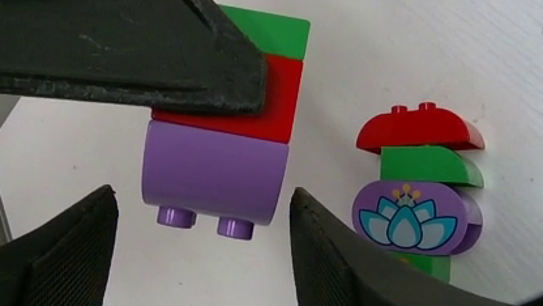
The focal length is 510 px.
How far in front of the end effector tip, along its axis, is the green brick near (434, 164)?
A. 17 millimeters B. 82 millimeters C. 8 millimeters D. 38 millimeters
-> B
Does the end effector need a leftward or rightward shift to align with the green brick near (434, 164)?
A. left B. right
-> B
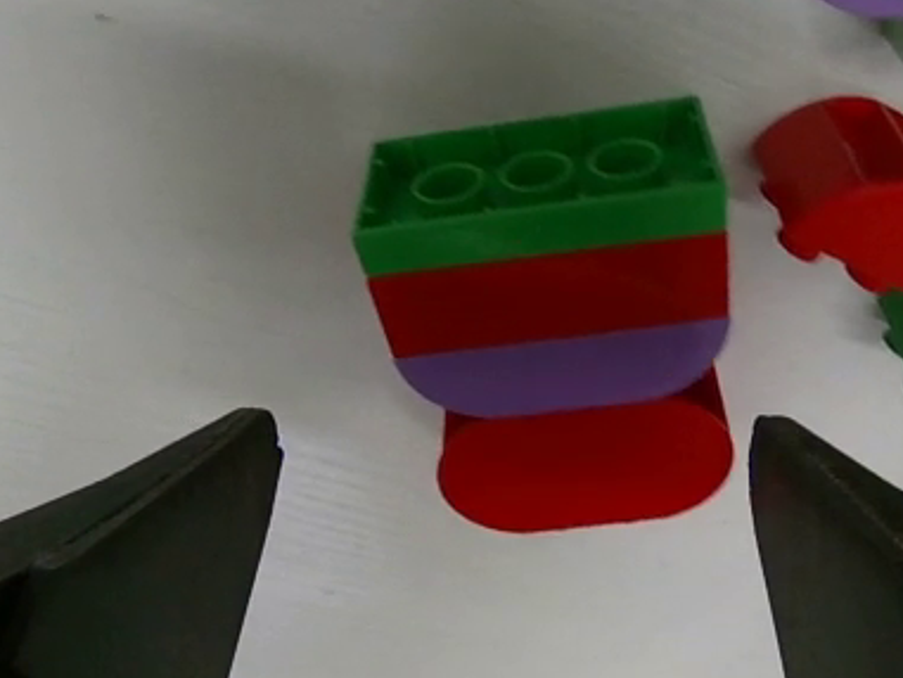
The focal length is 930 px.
How far in front of the end effector tip, along its axis, is the green brick near (619, 176)?
A. 40 millimeters B. 80 millimeters
-> A
Does the end effector need a leftward or rightward shift to align with the green brick near (619, 176)?
A. right B. left
-> A
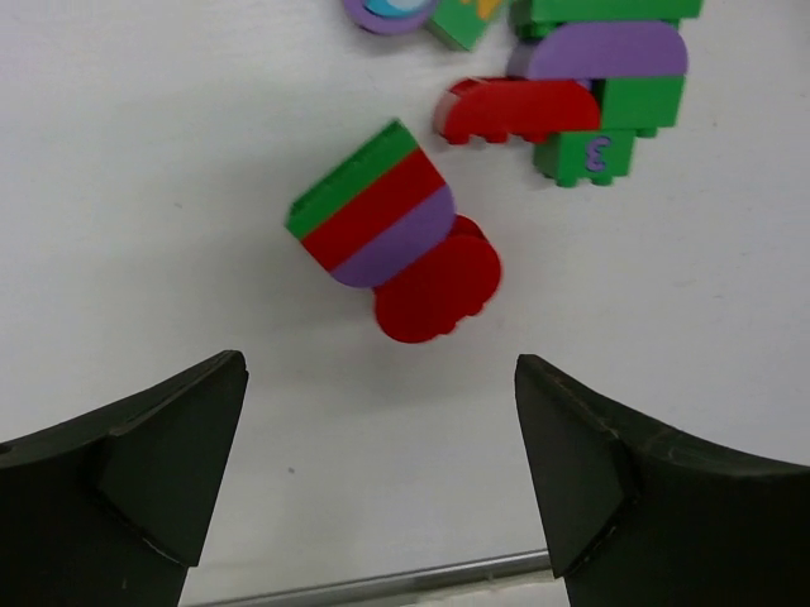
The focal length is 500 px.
How far in front of the end effector tip, along its axis, is the green brick near (392, 144)?
A. 92 millimeters B. 159 millimeters
-> A
